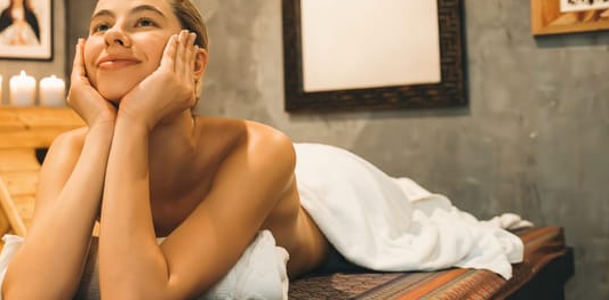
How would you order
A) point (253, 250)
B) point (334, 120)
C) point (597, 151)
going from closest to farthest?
point (253, 250)
point (597, 151)
point (334, 120)

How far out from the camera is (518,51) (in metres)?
2.78

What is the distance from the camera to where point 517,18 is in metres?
2.79

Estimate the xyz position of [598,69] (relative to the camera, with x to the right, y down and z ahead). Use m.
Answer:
(1.07, -0.30, 2.65)

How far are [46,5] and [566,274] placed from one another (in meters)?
2.78

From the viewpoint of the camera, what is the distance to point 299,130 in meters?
3.18

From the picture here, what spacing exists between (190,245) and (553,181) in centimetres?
184

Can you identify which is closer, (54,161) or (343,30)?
(54,161)

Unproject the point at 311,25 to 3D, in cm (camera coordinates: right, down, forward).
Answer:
(3, -55, 315)

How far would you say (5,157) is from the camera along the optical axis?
285cm

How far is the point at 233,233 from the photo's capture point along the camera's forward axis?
132 centimetres

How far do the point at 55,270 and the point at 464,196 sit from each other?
6.46ft

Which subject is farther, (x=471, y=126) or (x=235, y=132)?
(x=471, y=126)

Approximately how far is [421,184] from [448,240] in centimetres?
97

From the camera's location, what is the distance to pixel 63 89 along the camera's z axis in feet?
10.6

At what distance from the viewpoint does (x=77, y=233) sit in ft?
4.01

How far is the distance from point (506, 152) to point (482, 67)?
35 centimetres

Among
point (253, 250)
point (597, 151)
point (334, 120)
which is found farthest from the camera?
point (334, 120)

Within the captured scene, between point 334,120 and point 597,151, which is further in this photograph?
point 334,120

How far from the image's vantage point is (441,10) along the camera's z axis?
9.44 feet

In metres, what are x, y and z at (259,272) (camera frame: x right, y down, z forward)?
(-0.08, 0.23, 1.34)

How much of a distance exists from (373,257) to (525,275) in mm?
448

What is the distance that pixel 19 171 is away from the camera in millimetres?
2798
